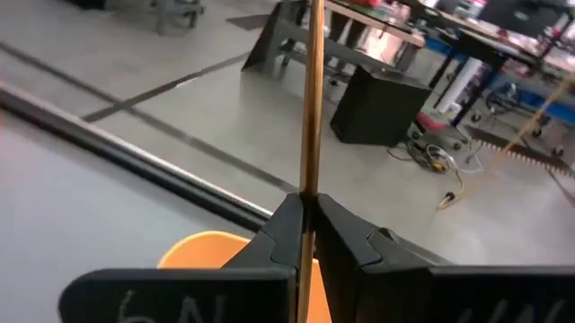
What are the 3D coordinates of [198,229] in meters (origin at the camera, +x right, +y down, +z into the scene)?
(-0.088, 0.072, 0.293)

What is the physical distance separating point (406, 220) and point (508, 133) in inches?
120.35

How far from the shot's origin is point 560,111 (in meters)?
3.59

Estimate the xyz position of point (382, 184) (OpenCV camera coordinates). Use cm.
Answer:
(68.2, 18.6, 205.9)

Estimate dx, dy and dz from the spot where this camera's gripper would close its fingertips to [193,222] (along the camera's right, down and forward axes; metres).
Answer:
(-0.105, 0.047, 0.189)

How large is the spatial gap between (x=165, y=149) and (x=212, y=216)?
1453 mm

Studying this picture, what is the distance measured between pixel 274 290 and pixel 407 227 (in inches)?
76.32

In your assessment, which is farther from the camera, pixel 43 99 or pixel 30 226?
pixel 43 99

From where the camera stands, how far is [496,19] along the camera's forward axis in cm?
232.2

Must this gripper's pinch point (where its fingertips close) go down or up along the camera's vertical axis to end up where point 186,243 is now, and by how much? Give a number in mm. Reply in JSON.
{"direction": "down", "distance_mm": 37}

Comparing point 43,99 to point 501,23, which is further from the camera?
point 501,23

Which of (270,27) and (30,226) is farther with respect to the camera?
(270,27)

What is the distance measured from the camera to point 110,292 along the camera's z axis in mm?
33

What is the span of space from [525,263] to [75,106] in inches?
115.88

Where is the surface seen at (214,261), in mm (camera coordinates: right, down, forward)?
(-50, 72, 203)

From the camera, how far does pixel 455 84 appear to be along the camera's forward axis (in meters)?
3.12

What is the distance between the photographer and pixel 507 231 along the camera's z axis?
2081 millimetres

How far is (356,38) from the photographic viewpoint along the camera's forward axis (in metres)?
2.86

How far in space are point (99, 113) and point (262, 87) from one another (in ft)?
4.46

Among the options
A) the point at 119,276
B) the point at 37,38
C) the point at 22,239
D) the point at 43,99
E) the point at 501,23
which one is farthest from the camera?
the point at 501,23

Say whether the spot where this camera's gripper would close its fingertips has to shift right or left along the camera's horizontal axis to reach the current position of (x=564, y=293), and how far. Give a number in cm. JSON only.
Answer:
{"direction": "right", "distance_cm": 2.3}

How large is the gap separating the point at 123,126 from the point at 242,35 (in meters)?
2.42

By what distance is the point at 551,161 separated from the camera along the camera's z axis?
3596 mm

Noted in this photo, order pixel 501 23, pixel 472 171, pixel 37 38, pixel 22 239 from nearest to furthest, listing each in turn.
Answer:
1. pixel 22 239
2. pixel 37 38
3. pixel 501 23
4. pixel 472 171

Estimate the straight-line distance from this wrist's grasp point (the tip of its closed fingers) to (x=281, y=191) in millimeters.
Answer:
1570

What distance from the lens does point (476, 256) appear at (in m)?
1.77

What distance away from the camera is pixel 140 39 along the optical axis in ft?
8.64
